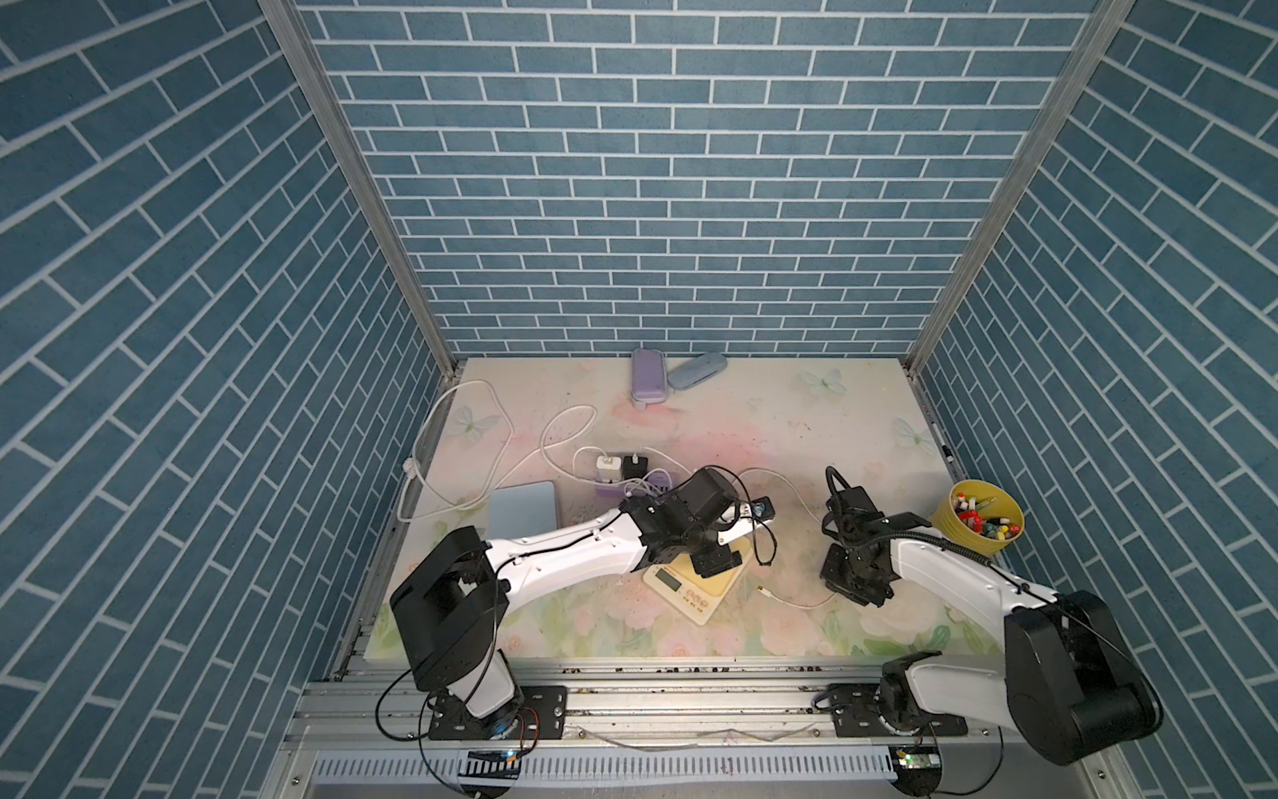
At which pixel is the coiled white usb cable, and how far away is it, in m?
(606, 457), 0.925 m
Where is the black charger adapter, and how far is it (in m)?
(632, 470), 0.950 m
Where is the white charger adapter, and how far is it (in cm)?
(610, 467), 93.9 cm
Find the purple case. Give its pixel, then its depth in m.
(649, 377), 1.176 m
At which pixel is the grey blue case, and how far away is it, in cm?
(704, 367), 119.8 cm
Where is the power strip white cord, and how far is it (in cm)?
(499, 475), 101.7 cm
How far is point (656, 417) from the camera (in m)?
1.127
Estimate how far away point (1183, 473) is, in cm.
62.8
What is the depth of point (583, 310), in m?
1.143
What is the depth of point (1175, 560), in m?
0.636
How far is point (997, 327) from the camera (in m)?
0.975
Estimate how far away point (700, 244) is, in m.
1.013
